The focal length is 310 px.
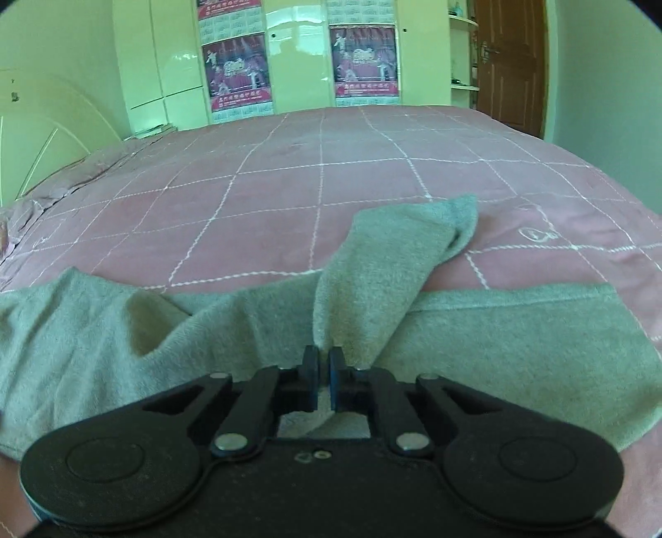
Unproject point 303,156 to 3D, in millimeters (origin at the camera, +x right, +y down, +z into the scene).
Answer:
(-48, -241, 555)

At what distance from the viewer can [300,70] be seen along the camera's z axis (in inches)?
57.34

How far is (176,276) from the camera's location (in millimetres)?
286

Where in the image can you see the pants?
(517, 339)

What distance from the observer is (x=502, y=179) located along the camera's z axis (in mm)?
406

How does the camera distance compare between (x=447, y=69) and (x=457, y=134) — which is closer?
(x=457, y=134)

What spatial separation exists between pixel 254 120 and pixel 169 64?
3.163 feet

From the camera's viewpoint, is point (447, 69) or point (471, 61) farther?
point (471, 61)

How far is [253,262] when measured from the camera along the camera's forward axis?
29.5 cm

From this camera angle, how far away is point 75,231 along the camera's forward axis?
0.441 m

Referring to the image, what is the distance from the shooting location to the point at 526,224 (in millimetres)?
296

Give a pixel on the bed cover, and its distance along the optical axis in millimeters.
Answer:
(323, 166), 495 millimeters

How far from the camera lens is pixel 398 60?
4.682 ft

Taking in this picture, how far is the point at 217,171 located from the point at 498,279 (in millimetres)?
514

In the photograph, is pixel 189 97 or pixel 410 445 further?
pixel 189 97

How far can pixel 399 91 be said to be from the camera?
1.553 metres

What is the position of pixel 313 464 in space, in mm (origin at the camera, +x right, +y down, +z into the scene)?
(-3, 35, 51)

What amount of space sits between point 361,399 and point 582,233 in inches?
14.29

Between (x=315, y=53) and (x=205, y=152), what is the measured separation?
1.198 metres
